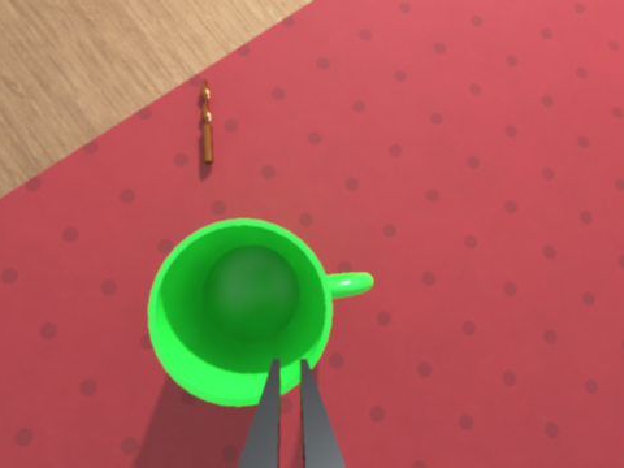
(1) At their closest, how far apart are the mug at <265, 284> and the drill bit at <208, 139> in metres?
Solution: 0.07 m
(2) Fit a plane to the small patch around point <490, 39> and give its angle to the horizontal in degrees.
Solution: 0 deg
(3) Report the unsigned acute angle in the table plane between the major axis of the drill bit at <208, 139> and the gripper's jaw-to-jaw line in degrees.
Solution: 86 deg
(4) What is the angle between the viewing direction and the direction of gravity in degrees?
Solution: 12 deg
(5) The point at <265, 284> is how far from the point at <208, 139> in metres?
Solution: 0.13 m
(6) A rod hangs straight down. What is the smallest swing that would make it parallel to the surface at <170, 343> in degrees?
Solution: 0 deg
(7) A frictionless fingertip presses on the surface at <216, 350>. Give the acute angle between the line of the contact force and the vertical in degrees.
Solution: 90 deg
